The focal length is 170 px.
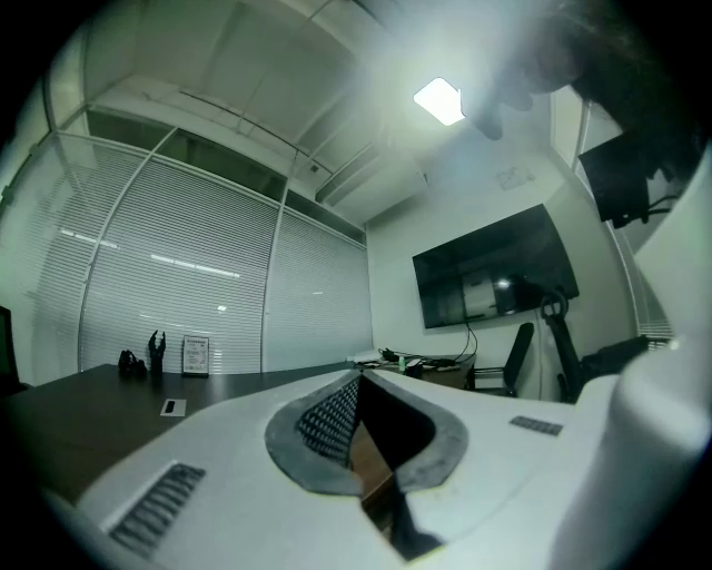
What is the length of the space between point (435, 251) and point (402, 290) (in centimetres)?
62.5

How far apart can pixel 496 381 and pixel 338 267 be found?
191.7 centimetres

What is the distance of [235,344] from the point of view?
979 millimetres

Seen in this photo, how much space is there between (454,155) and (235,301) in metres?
3.010

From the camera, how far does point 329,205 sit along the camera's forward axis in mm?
2045

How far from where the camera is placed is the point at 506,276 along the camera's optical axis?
3.372ft

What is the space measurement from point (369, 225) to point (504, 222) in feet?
6.047

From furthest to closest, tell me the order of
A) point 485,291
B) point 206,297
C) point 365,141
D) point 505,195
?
1. point 365,141
2. point 505,195
3. point 485,291
4. point 206,297

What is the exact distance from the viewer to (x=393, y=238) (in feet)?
7.216

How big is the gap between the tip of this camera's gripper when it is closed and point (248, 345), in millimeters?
1296

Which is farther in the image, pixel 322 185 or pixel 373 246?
pixel 373 246

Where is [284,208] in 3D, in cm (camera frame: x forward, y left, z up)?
(151.4, 75.4, 77.5)

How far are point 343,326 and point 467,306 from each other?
1209 millimetres

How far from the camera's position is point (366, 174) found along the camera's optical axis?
1.621 meters

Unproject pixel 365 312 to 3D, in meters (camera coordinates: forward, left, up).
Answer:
(2.079, -0.074, -0.330)

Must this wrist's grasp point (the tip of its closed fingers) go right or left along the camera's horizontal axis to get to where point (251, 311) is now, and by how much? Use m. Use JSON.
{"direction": "left", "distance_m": 0.816}

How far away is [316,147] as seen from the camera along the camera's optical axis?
1.873 meters

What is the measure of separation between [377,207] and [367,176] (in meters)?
0.494

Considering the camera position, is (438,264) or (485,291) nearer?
(485,291)

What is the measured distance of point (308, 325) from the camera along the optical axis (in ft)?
4.796

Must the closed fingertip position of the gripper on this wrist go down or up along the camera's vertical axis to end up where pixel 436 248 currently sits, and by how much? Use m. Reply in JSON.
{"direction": "up", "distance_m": 0.403}

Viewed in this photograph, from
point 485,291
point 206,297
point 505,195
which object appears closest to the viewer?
point 206,297

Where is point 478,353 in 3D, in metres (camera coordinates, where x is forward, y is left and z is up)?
(1.208, -1.024, -0.580)

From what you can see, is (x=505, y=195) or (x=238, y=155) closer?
(x=238, y=155)

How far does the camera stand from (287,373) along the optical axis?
42.68 inches

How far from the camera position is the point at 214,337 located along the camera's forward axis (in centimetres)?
88.3

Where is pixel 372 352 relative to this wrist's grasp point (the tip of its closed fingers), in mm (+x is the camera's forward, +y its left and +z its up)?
(1450, -114, -591)
